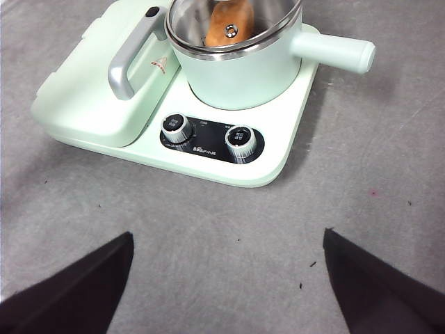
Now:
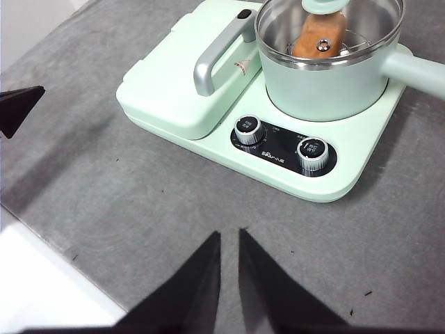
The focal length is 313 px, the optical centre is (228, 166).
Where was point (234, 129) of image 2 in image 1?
[162, 130]
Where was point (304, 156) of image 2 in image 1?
[233, 145]
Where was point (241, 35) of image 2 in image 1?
[153, 34]
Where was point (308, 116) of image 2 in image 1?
[232, 105]
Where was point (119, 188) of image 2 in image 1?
[52, 212]
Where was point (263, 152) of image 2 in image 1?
[194, 148]
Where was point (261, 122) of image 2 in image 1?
[188, 118]
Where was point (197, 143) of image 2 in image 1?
[127, 150]
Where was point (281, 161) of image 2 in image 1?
[213, 153]
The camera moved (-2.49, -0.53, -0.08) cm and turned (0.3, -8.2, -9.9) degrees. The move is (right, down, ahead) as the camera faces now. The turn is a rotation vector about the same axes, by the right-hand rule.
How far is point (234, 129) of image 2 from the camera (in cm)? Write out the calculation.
Match in image 1: (162, 130)
Lens distortion: small
Without the rotation = (162, 130) rotated by (-0.3, 8.2, 9.9) degrees = (214, 125)
Parallax in x = 214 - 234 = -20 px
Pixels from centre = 214 - 228 = -14 px
Depth = (focal length * move right - pixels from centre * move ahead) / parallax = (313 * (-2.49) - (-14) * (-0.08)) / (-20) = (-779.37 - 1.12) / (-20) = -780.49 / (-20) = 39.0 cm
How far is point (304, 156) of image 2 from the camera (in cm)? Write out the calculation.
Match in image 1: (233, 145)
Lens distortion: small
Without the rotation = (233, 145) rotated by (-0.3, 8.2, 9.9) degrees = (281, 151)
Parallax in x = 281 - 304 = -23 px
Pixels from centre = 281 - 228 = 53 px
Depth = (focal length * move right - pixels from centre * move ahead) / parallax = (313 * (-2.49) - 53 * (-0.08)) / (-23) = (-779.37 - (-4.24)) / (-23) = -775.13 / (-23) = 33.7 cm
